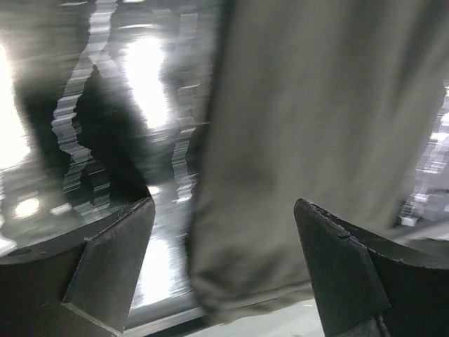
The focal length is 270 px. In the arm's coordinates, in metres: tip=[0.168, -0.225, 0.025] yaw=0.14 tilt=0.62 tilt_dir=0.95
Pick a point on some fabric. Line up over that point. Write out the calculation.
Fabric: at (330, 94)
Going straight down, the gripper lands at: (208, 190)
Error right in the picture ≈ 0.086 m
Error up in the picture ≈ 0.051 m
Picture right, in the arm's axes = (cos(yaw), sin(yaw)) = (cos(0.14), sin(0.14)) = (0.990, 0.140)
Picture up, in the arm's axes = (-sin(yaw), cos(yaw)) = (-0.140, 0.990)
Move = error right × picture right + error up × picture up = 0.086 × (0.990, 0.140) + 0.051 × (-0.140, 0.990) = (0.078, 0.063) m
Goal = tip + move = (0.168, -0.225) + (0.078, 0.063) = (0.246, -0.162) m
Distance to move = √(0.078² + 0.063²) = 0.100 m
Lined up before moving (within 0.02 m)? 0.100 ≥ 0.02, so no
